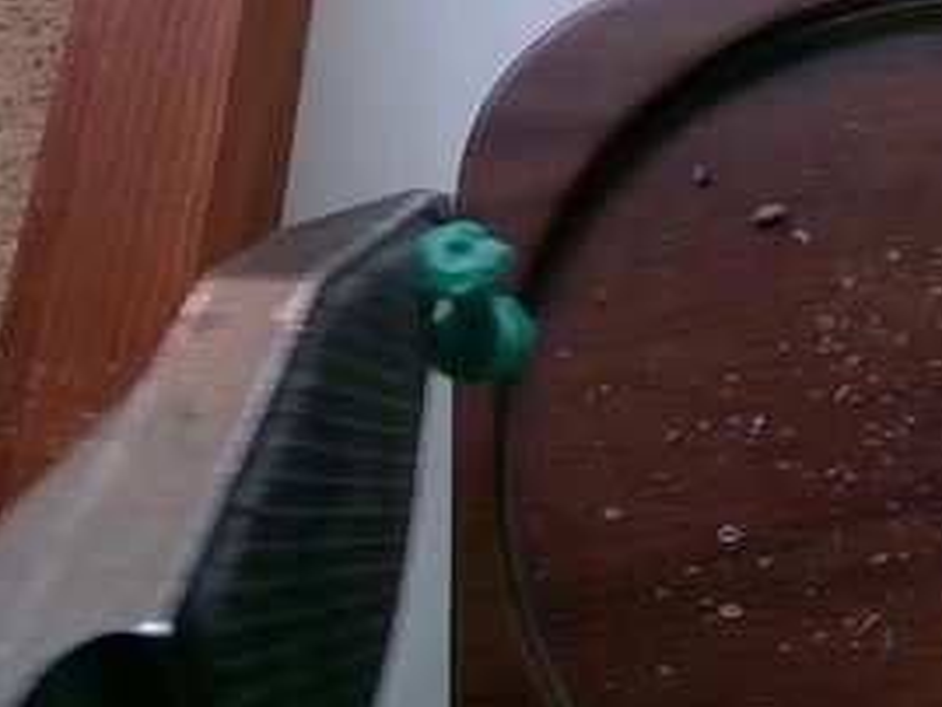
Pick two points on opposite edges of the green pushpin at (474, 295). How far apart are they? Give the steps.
True size ≈ 1.3 cm
Opposite edges: (461, 217), (491, 386)
Apparent size = sqrt((491 - 461)^2 + (386 - 217)^2) = 172 px
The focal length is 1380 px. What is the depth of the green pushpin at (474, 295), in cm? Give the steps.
Distance from the camera = focal length * true size / apparent size = 1380 * 1.3 / 172 = 10.4 cm
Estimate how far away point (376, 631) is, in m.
0.081
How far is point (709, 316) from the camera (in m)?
0.137
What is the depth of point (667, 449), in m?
0.132
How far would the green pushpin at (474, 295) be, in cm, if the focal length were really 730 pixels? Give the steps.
Distance from the camera = focal length * true size / apparent size = 730 * 1.3 / 172 = 5.5 cm
